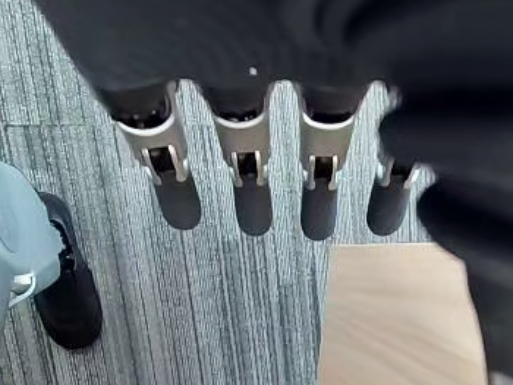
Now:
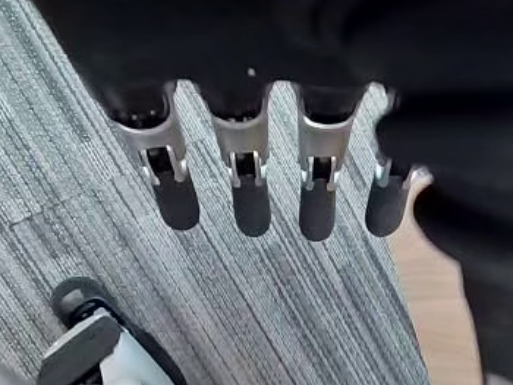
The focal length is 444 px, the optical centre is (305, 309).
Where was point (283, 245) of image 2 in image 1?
[241, 244]
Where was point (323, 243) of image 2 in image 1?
[276, 258]
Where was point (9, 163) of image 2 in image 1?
[28, 72]
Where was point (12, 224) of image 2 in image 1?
[8, 125]
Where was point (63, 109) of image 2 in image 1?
hidden
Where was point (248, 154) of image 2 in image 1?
on the gripper
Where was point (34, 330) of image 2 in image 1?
out of view
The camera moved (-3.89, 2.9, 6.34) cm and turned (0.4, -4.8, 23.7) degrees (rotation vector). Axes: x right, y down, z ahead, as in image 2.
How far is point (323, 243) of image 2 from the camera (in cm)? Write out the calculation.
Match in image 1: (276, 258)
Lens distortion: small
Corrected for the turn = (276, 258) rotated by (-0.4, 4.8, -23.7) degrees = (295, 270)
Disparity in x = 295 - 323 = -28 px
Pixels from centre = 295 - 305 = -10 px
Depth = (focal length × move right - pixels from centre × move ahead) / disparity = (444 × (-3.89) - (-10) × 6.34) / (-28) = (-1727.16 - (-63.4)) / (-28) = -1663.76 / (-28) = 59.4 cm
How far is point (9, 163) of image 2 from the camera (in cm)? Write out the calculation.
Match in image 1: (28, 72)
Lens distortion: small
Corrected for the turn = (28, 72) rotated by (-0.4, 4.8, -23.7) degrees = (11, 205)
Disparity in y = 205 - 163 = 42 px
Pixels from centre = 205 - 309 = -104 px
Depth = (focal length × move down - pixels from centre × move ahead) / disparity = (444 × 2.9 - (-104) × 6.34) / 42 = (1287.6 - (-659.36)) / 42 = 1946.96 / 42 = 46.4 cm
